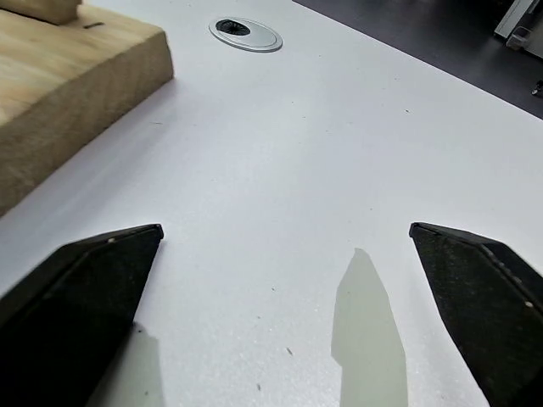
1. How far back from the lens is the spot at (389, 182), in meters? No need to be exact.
Roughly 0.14 m
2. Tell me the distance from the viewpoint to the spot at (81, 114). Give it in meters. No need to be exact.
Roughly 0.11 m
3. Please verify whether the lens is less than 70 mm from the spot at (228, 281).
No
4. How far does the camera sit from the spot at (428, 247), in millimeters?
Roughly 87 mm
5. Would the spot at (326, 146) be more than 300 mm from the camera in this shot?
No
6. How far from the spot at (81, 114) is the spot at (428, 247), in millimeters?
Roughly 143 mm
